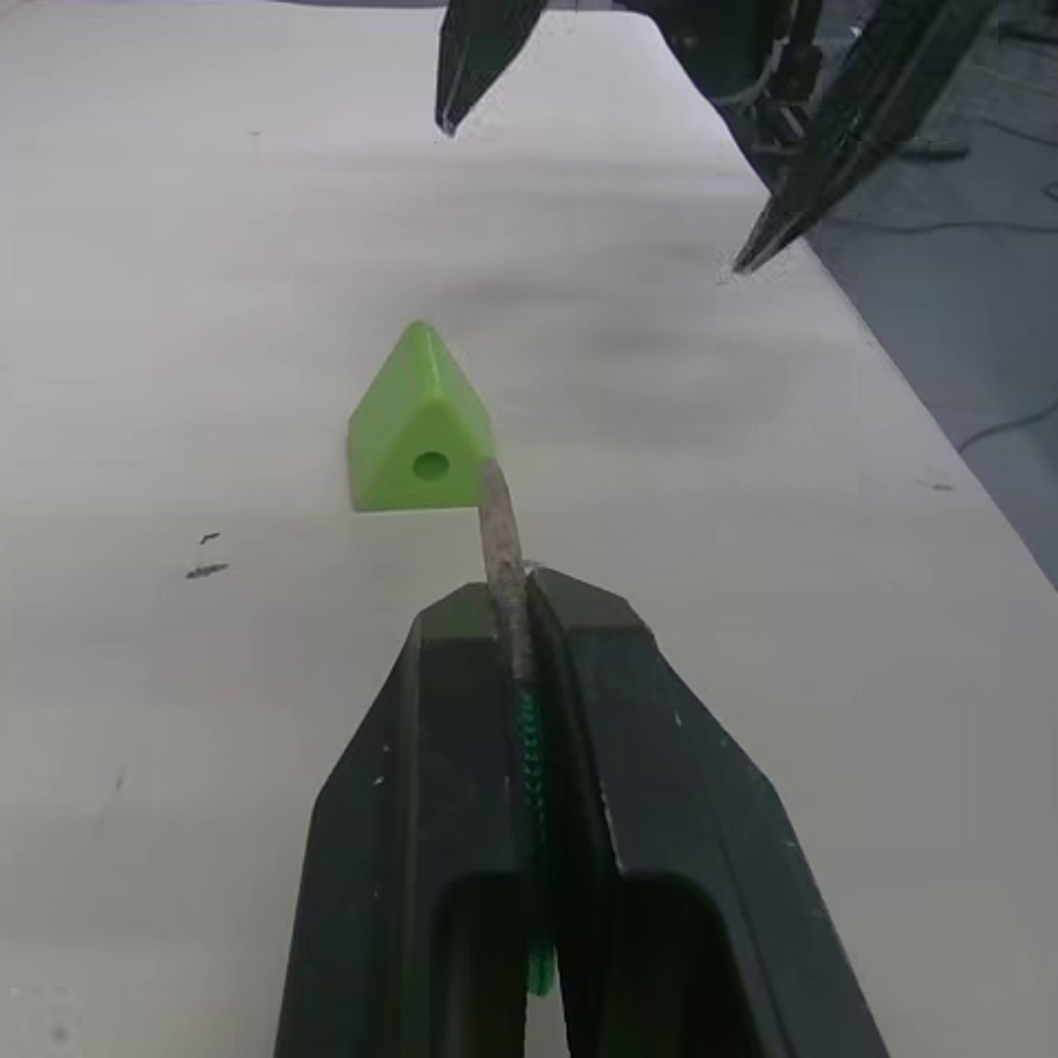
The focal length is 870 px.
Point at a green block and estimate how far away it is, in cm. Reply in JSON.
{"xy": [422, 430], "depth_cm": 17.0}
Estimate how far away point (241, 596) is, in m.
0.161
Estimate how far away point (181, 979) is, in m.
0.109
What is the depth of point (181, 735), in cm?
13.7
